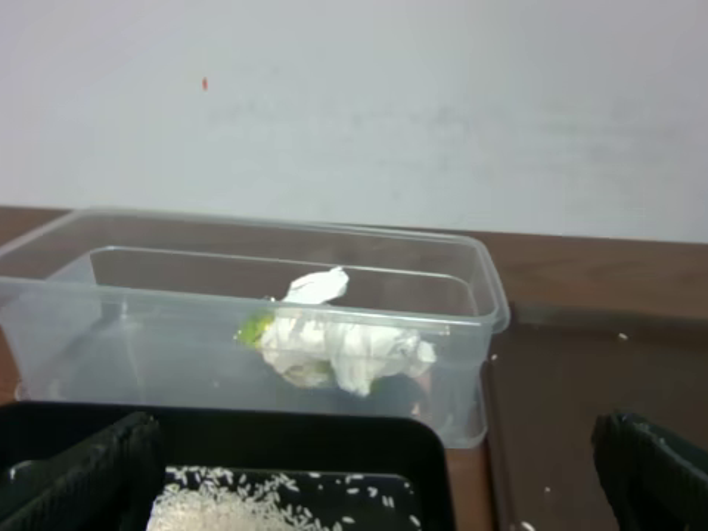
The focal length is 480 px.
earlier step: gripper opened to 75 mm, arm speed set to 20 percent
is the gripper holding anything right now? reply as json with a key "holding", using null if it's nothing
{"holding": null}

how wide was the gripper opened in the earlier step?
it was opened to 75 mm.

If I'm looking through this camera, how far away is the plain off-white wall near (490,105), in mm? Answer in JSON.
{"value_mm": 555}

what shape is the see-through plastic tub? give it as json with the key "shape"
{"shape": "rectangular"}

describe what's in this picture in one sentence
a clear plastic container with crumpled white stuff in it sits on a brown wooden surface behind a black tray of white grains, with a pale wall at the back.

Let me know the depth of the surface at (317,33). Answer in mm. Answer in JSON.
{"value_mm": 532}

